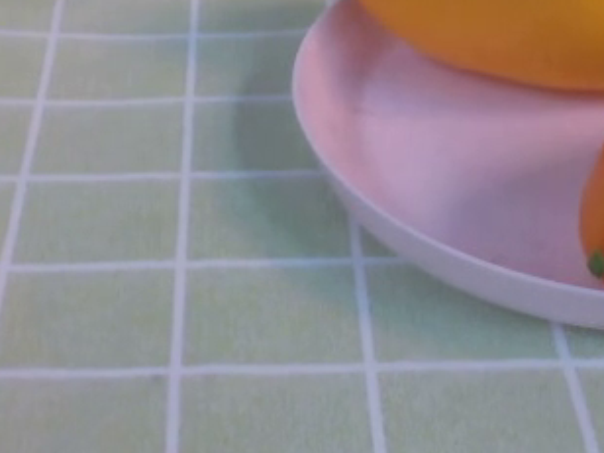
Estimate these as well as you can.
The range from the camera to the point at (259, 257) is 12.7 in.
The estimated depth of the point at (571, 393) from the camera is 11.2 in.
Straight-line distance, the point at (161, 230) to the point at (57, 61): 4.0 in.
